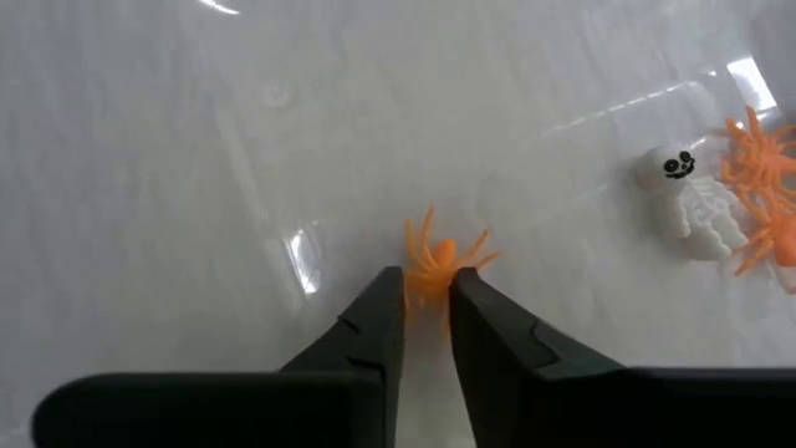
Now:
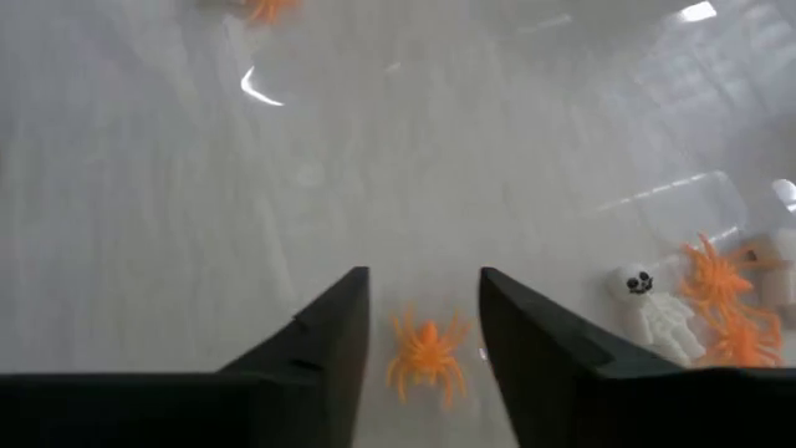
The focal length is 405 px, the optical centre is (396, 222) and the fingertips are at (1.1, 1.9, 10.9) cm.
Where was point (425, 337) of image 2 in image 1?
[441, 256]
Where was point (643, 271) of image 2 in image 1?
[684, 151]
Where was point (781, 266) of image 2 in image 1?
out of view
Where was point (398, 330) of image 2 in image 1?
[410, 242]
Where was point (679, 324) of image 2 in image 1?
[721, 211]
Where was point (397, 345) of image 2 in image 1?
[408, 259]
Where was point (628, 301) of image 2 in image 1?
[661, 190]
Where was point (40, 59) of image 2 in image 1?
out of view
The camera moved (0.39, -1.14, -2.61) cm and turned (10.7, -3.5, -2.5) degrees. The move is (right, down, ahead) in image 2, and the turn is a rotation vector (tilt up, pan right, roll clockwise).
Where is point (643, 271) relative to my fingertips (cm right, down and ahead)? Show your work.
In image 1: (684, 151)
Lens distortion: small
Corrected for the turn = (684, 151) rotated by (-10.7, 3.5, 2.5) degrees = (720, 239)
Shift in x = 720 - 643 = 77 px
Pixels from centre = 720 - 396 = 324 px
Depth = (focal length × move right - pixels from centre × move ahead) / shift = (405 × 0.39 - 324 × (-2.61)) / 77 = (157.95 - (-845.64)) / 77 = 1003.59 / 77 = 13.0 cm
Right of the camera = (x - centre x) × depth / focal length = (643 - 396) × 13.0 / 405 = 7.9 cm
Down from the camera = (y - centre y) × depth / focal length = (271 - 222) × 13.0 / 405 = 1.6 cm
From the fingertips = (right, down, depth) - fingertips = (7.9, 1.6, 13.0) - (1.1, 1.9, 10.9) = (6.8, -0.3, 2.1) cm
Between the fingers? no
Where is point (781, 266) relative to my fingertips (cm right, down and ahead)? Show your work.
In image 1: out of view, so can't triangulate
Estimated depth ≈ 13.5 cm
Right of the camera ≈ 13.0 cm
Down from the camera ≈ 1.5 cm
From the fingertips = (right, down, depth) - fingertips = (13.0, 1.5, 13.5) - (1.1, 1.9, 10.9) = (11.9, -0.4, 2.6) cm
Between the fingers? no
